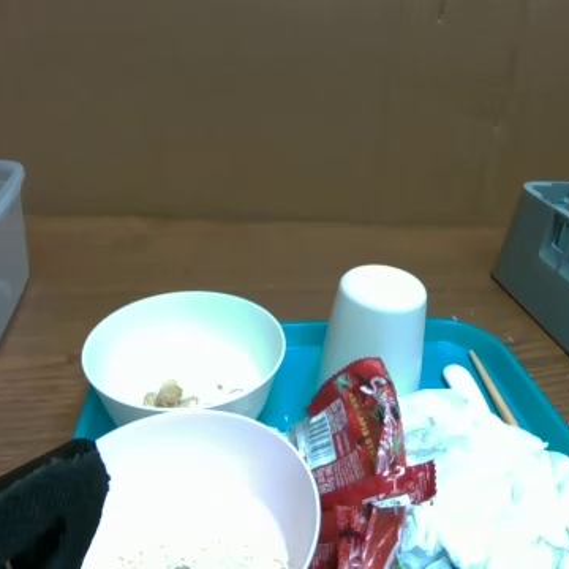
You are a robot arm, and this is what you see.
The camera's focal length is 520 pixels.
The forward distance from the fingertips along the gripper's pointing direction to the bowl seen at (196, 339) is 23.5 cm.
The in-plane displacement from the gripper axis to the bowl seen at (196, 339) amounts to 10.7 cm left and 11.9 cm down.
